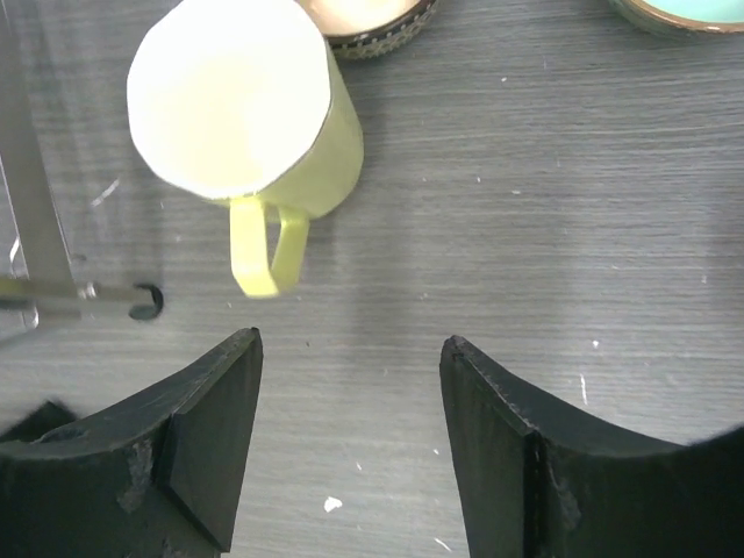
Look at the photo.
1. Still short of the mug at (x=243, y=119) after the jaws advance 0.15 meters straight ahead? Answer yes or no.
No
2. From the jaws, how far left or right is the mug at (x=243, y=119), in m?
0.041 meters left, roughly.
